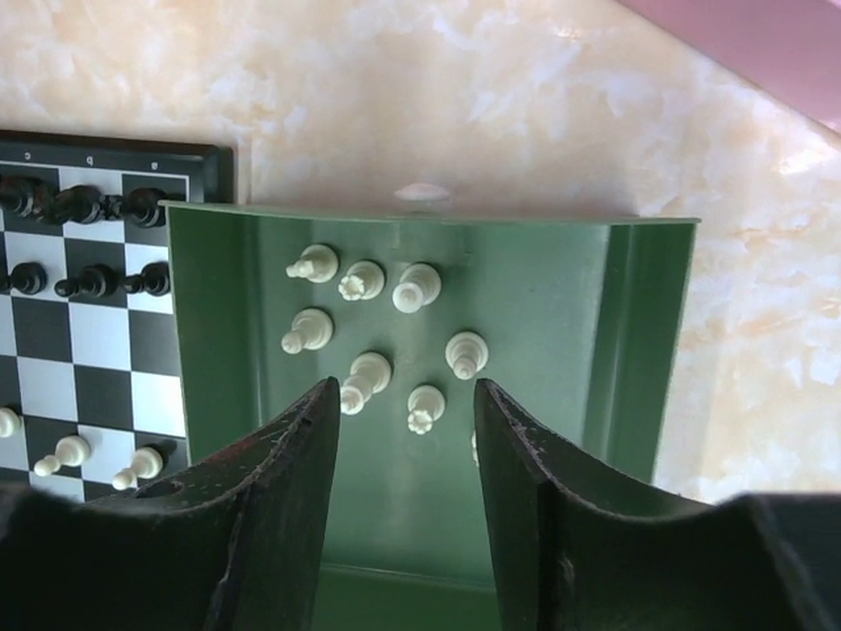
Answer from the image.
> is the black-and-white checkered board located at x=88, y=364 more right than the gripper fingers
No
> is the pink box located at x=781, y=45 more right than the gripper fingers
Yes
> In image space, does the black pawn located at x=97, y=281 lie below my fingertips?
No.
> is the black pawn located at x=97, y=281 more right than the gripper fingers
No
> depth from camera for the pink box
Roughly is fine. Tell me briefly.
The camera is 198 mm from the pink box.
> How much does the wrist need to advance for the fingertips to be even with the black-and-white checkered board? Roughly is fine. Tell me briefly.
Approx. 67 mm.
